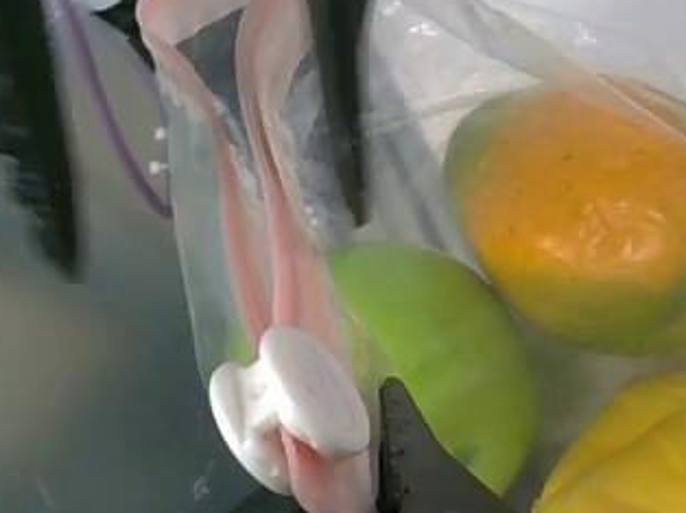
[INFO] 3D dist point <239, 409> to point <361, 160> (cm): 5
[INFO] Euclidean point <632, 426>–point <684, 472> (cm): 2
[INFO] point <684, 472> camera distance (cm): 20
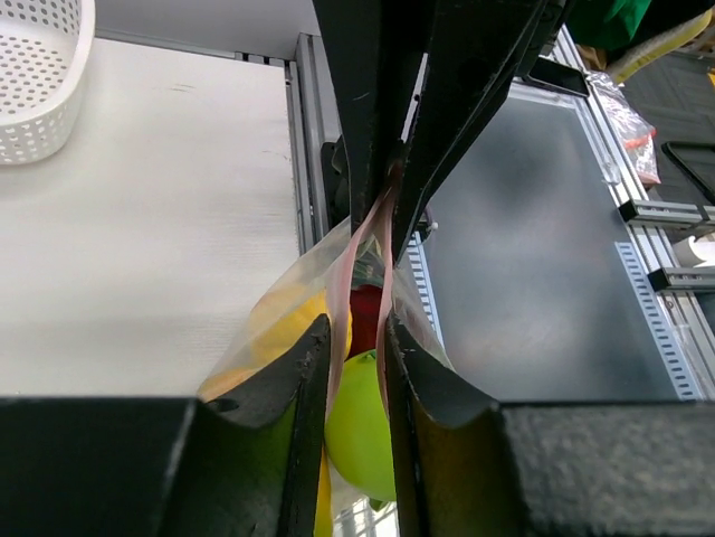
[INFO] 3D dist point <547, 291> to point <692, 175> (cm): 255
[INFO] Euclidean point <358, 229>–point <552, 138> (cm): 70
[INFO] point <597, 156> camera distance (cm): 76
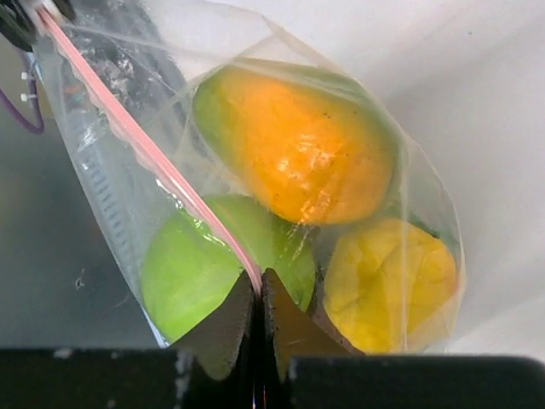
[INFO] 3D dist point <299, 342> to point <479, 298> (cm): 32
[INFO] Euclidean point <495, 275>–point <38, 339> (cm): 47
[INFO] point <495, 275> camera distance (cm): 36
